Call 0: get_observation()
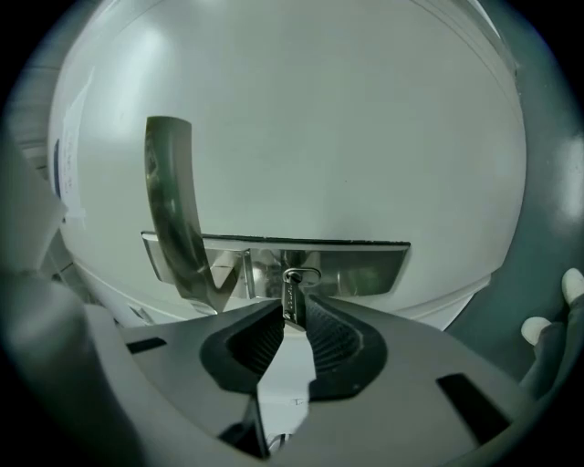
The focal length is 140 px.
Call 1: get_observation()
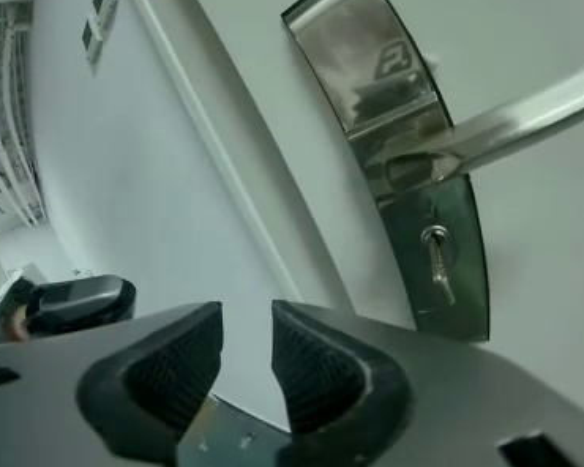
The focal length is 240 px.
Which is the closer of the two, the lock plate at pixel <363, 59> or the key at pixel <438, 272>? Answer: The lock plate.
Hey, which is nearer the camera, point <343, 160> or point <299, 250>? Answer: Point <343, 160>.
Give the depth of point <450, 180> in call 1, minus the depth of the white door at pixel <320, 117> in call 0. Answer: 69mm.
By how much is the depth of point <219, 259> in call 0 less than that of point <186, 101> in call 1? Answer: 111mm.
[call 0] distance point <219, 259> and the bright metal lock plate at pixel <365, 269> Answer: 170mm.
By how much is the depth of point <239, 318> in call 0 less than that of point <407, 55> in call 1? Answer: 64mm.
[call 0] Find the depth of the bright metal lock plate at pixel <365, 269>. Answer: 152mm.
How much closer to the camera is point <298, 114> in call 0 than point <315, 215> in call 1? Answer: 149mm.
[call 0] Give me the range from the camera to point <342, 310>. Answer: 77mm.
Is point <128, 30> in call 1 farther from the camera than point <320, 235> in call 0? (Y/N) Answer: Y.
